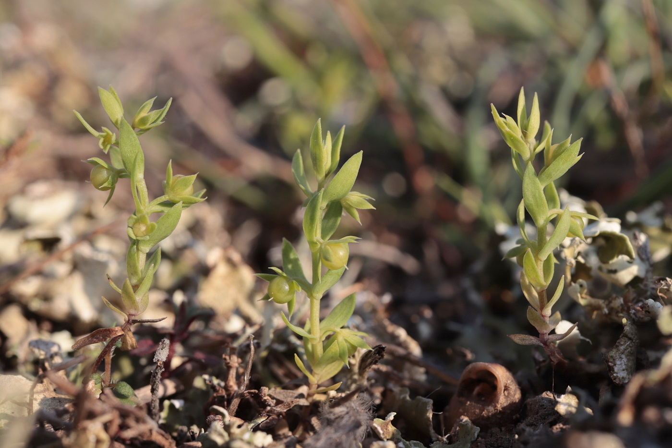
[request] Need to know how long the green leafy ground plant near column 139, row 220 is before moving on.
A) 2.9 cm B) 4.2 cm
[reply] A)
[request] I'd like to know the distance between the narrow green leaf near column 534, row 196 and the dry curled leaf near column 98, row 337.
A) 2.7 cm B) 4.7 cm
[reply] B)
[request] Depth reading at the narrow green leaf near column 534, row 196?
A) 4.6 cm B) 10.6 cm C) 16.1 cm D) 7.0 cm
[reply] D)
